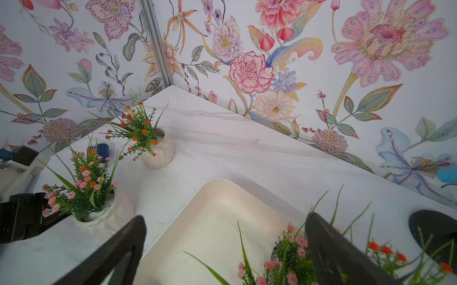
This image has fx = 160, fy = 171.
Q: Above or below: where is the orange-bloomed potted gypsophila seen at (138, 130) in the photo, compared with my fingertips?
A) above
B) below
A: A
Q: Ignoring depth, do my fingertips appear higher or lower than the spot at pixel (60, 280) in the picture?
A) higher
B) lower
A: A
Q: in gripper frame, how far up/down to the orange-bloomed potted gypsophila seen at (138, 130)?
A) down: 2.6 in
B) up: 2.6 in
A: A
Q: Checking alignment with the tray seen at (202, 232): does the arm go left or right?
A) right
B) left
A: B
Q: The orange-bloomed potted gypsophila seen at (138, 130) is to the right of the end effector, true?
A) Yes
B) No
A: B
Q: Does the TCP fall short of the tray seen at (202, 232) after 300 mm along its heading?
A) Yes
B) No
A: B
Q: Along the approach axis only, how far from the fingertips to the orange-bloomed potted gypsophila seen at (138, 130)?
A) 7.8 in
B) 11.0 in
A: B
